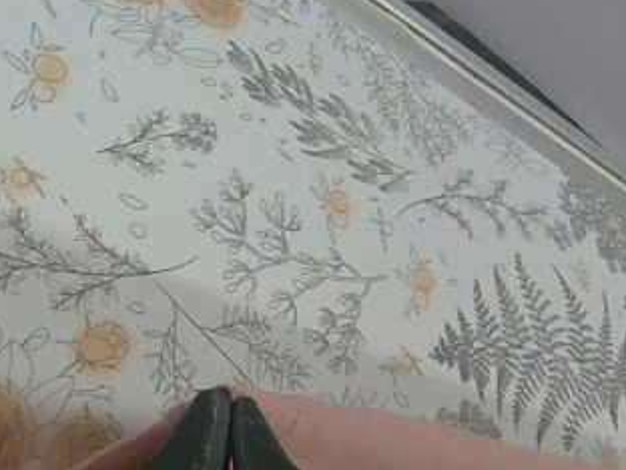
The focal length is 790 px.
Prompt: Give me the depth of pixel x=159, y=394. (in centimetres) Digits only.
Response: 28.7

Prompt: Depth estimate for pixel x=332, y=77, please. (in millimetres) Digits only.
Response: 382

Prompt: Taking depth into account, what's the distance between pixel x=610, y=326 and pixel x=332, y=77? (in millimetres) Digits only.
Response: 218

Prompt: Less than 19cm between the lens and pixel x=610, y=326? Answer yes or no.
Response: No

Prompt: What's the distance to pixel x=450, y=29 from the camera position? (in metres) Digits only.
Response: 0.458

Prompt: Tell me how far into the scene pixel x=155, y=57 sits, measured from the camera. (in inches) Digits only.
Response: 12.9

